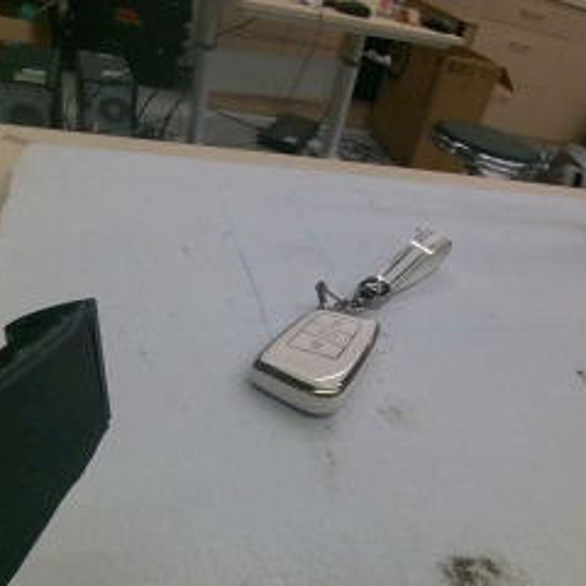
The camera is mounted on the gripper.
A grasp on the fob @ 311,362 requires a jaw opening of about 39 mm.
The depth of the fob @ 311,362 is 225 mm.
